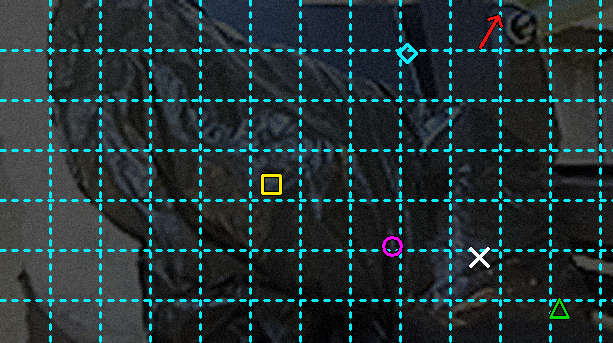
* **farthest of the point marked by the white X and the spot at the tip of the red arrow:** the spot at the tip of the red arrow
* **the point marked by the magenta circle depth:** 0.118 m
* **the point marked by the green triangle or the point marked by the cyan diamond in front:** the point marked by the green triangle
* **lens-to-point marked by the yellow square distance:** 0.123 m
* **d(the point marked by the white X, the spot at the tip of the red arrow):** 0.598 m
